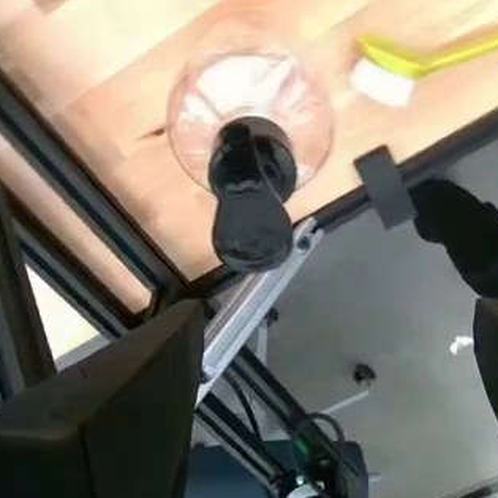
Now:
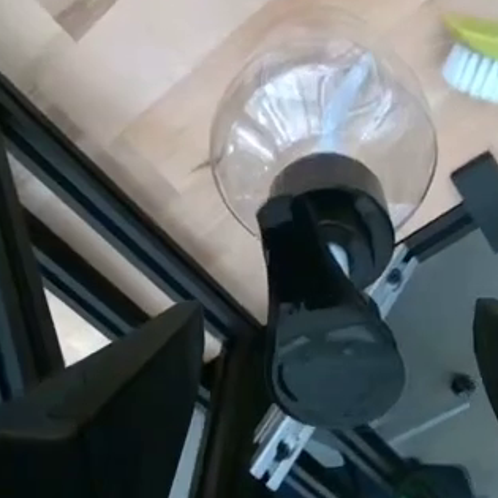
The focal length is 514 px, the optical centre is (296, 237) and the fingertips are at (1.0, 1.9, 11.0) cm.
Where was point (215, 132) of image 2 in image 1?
[171, 101]
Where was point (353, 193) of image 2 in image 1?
[274, 143]
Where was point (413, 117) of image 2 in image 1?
[322, 105]
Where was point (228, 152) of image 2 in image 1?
[180, 117]
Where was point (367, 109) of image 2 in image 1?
[288, 95]
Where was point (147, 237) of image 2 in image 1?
[95, 194]
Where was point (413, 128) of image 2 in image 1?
[321, 112]
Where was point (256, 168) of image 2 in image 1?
[204, 130]
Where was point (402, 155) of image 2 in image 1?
[311, 130]
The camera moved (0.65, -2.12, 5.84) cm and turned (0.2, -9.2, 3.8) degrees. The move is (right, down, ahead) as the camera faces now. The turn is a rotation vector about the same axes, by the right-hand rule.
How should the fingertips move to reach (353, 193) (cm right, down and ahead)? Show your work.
Match in image 1: (274, 143)
Lens distortion: small
With the camera's turn undone = (274, 143) rotated by (-0.2, 9.2, -3.8) degrees = (351, 143)
Parallax in y = 143 − 193 = -50 px
Pixels from centre = 143 − 237 = -94 px
Depth = (focal length × move down − pixels from centre × move ahead) / parallax = (514 × (-2.12) − (-94) × 5.84) / (-50) = (-1089.68 − (-548.96)) / (-50) = -540.72 / (-50) = 10.8 cm
Right of the camera = (x − centre x) × depth / focal length = (353 − 296) × 10.8 / 514 = 1.2 cm
Down from the camera = (y − centre y) × depth / focal length = (193 − 237) × 10.8 / 514 = -0.9 cm
From the fingertips = (right, down, depth) − fingertips = (1.2, -0.9, 10.8) − (1.0, 1.9, 11.0) = (0.2, -2.8, -0.2) cm
Is that point where the fingertips would close? no
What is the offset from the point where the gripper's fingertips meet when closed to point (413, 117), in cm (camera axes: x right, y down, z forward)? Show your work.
Match in image 1: (322, 105)
Lens distortion: small, but the shift is too small to rely on once the turn is undone
Estimated depth ≈ 15.8 cm
Right of the camera = (x − centre x) × depth / focal length = (413 − 296) × 15.8 / 514 = 3.6 cm
Down from the camera = (y − centre y) × depth / focal length = (117 − 237) × 15.8 / 514 = -3.7 cm
From the fingertips = (right, down, depth) − fingertips = (3.6, -3.7, 15.8) − (1.0, 1.9, 11.0) = (2.6, -5.6, 4.8) cm
Is that point where the fingertips would close? no
